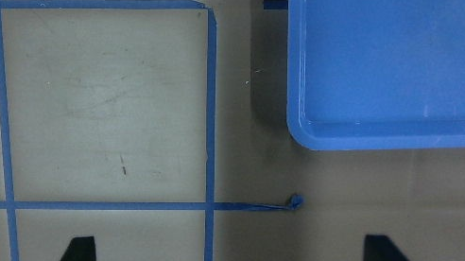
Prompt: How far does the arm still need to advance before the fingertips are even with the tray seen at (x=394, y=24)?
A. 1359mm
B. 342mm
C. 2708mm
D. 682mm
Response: B.

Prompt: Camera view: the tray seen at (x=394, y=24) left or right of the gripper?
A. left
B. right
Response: B.

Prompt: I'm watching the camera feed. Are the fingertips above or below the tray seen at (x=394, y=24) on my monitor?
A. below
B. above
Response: A.

